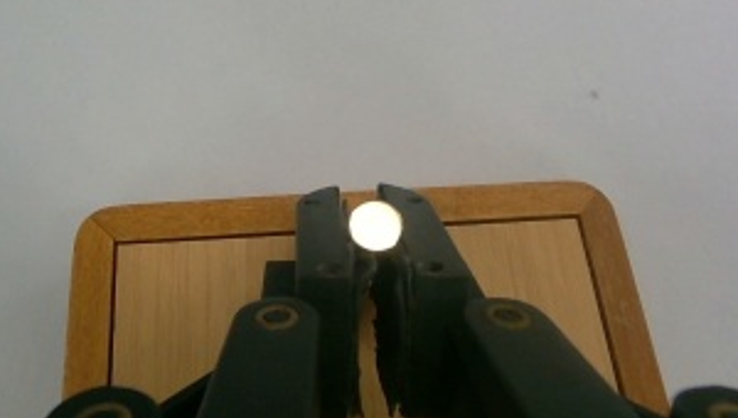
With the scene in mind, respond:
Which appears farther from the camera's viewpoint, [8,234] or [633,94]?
[633,94]

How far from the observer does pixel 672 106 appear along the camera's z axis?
17.0 cm

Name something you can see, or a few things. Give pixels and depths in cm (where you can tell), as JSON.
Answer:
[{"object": "small white ball", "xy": [377, 227]}, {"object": "wooden tray", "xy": [163, 313], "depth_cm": 8.9}]

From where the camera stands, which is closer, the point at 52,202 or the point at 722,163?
the point at 52,202

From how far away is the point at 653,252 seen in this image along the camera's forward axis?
154 mm

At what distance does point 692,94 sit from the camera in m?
0.173

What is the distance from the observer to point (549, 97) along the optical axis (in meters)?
0.164

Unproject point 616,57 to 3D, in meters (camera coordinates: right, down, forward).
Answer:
(0.076, -0.047, 0.173)

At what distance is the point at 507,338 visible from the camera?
66 millimetres

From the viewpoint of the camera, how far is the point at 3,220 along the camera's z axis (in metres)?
0.126

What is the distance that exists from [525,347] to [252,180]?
0.094 meters

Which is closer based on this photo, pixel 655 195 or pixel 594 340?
pixel 594 340

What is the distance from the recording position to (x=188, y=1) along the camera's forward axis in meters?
0.154

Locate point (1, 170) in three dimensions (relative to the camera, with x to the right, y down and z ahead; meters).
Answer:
(-0.096, -0.010, 0.130)

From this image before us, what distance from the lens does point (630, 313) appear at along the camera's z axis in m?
0.104

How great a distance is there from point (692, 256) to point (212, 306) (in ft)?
0.432

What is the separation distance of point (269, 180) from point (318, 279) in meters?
0.072

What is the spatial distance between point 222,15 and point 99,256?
92 millimetres
